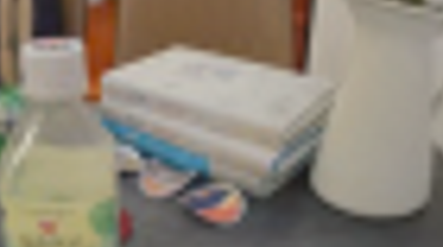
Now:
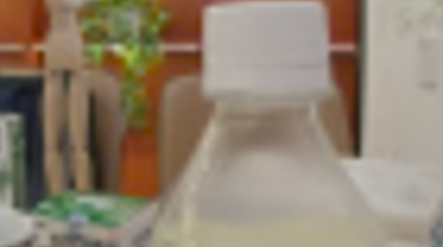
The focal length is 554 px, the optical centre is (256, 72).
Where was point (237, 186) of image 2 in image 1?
[27, 142]
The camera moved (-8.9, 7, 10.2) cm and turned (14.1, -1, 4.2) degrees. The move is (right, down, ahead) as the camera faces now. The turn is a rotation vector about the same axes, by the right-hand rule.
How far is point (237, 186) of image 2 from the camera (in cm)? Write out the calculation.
In image 1: (27, 142)
Lens distortion: too large to triangulate
Depth ≈ 11.5 cm
